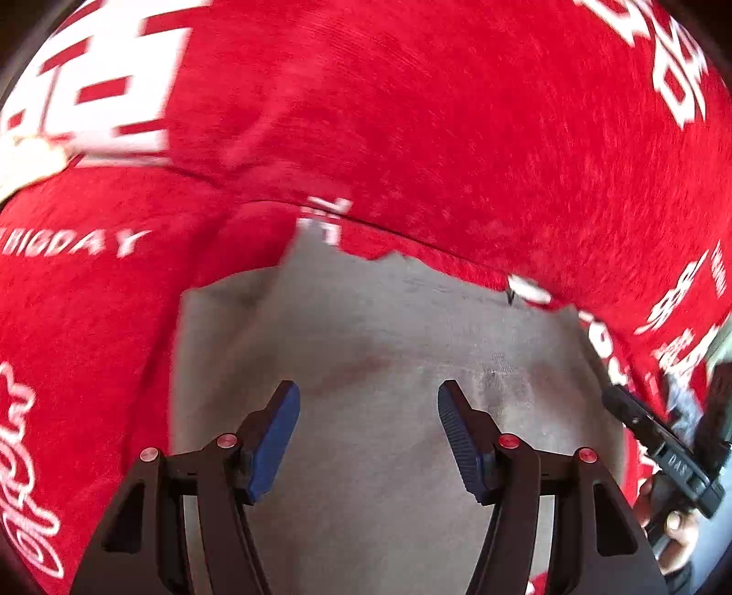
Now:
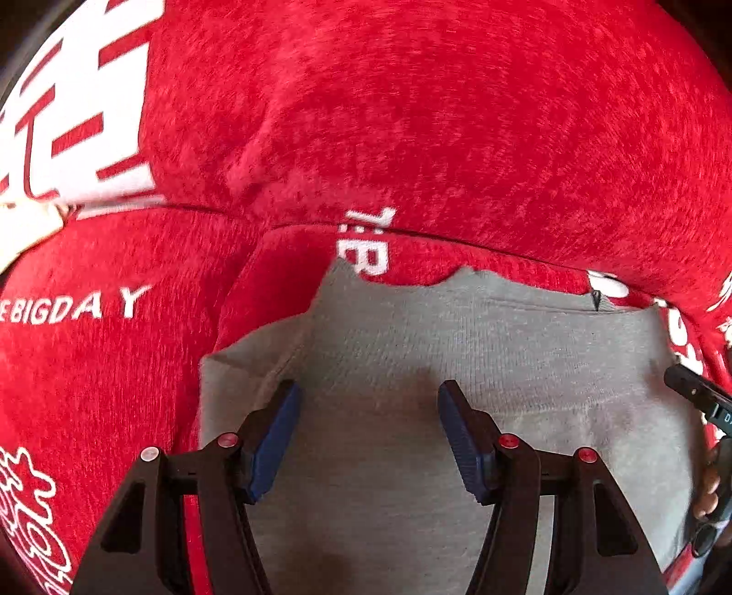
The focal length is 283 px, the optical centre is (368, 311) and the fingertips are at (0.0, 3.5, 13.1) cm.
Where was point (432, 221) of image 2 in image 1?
[375, 213]
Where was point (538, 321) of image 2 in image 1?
[455, 304]
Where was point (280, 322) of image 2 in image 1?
[249, 268]
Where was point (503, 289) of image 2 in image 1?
[426, 274]
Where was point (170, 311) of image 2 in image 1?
[161, 255]
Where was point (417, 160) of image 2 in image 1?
[371, 167]
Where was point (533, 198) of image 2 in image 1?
[456, 206]
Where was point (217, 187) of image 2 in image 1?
[212, 161]
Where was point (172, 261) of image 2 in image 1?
[166, 214]
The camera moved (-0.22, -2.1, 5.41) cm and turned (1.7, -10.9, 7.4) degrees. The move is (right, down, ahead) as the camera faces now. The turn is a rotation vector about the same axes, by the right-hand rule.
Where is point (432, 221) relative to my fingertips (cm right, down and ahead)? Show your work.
In image 1: (375, 213)
Lens distortion: too large to triangulate
Estimated depth ≈ 17.8 cm
Right of the camera ≈ 4.3 cm
Down from the camera ≈ -6.0 cm
From the fingertips = (right, down, depth) − fingertips = (4.3, -6.0, 17.8) − (0.0, 3.5, 13.1) = (4.3, -9.5, 4.7) cm
If I closed now, would that point be between the fingertips? no
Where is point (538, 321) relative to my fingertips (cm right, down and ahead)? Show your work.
In image 1: (455, 304)
Lens distortion: too large to triangulate
Estimated depth ≈ 17.2 cm
Right of the camera ≈ 11.9 cm
Down from the camera ≈ 0.7 cm
From the fingertips = (right, down, depth) − fingertips = (11.9, 0.7, 17.2) − (0.0, 3.5, 13.1) = (11.9, -2.8, 4.1) cm
If I closed now, would that point be between the fingertips? no
